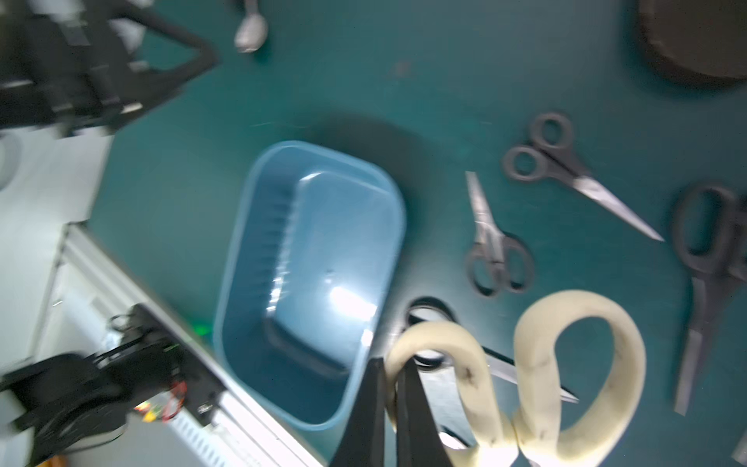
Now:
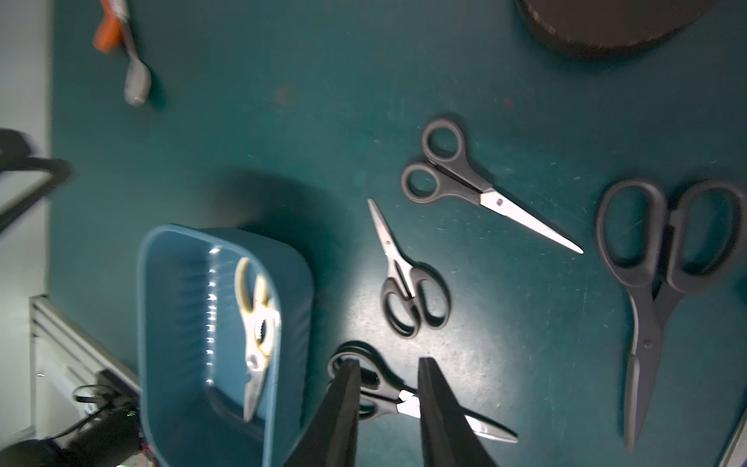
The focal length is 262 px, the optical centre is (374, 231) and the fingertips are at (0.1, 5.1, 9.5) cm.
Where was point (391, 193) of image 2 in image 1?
[491, 169]
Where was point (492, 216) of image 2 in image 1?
[583, 200]
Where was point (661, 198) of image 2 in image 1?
[734, 202]
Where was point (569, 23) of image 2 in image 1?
[688, 53]
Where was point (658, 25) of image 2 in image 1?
out of view
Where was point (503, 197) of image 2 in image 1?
[597, 186]
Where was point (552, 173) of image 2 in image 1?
[641, 171]
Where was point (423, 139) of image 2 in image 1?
[534, 127]
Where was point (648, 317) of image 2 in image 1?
[713, 297]
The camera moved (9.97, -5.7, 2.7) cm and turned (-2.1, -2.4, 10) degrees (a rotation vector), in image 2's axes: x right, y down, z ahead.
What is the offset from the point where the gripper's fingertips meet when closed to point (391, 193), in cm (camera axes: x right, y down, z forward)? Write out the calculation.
Match in image 1: (491, 169)
Lens distortion: small
Without the rotation = (491, 169) rotated by (2.1, 2.4, -10) degrees = (492, 136)
Disparity in x = 492 − 391 = 101 px
Pixels from centre = 492 − 374 = 118 px
Depth = (focal length × move right − pixels from centre × move ahead) / disparity = (262 × 9.97 − 118 × 2.7) / 101 = (2612.14 − 318.6) / 101 = 2293.54 / 101 = 22.7 cm
Right of the camera ≈ 1.5 cm
Down from the camera ≈ -3.0 cm
From the fingertips = (right, down, depth) − fingertips = (1.5, -3.0, 22.7) − (0.1, 5.1, 9.5) = (1.4, -8.1, 13.2) cm
Between the fingers? no
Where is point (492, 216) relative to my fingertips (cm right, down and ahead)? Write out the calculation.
Match in image 1: (583, 200)
Lens distortion: small
Without the rotation = (583, 200) rotated by (2.1, 2.4, -10) degrees = (593, 151)
Disparity in x = 593 − 492 = 101 px
Pixels from centre = 593 − 374 = 219 px
Depth = (focal length × move right − pixels from centre × move ahead) / disparity = (262 × 9.97 − 219 × 2.7) / 101 = (2612.14 − 591.3) / 101 = 2020.84 / 101 = 20.0 cm
Right of the camera = (x − centre x) × depth / focal length = (492 − 374) × 20.0 / 262 = 9.0 cm
Down from the camera = (y − centre y) × depth / focal length = (216 − 231) × 20.0 / 262 = -1.1 cm
From the fingertips = (right, down, depth) − fingertips = (9.0, -1.1, 20.0) − (0.1, 5.1, 9.5) = (8.9, -6.2, 10.5) cm
Between the fingers? no
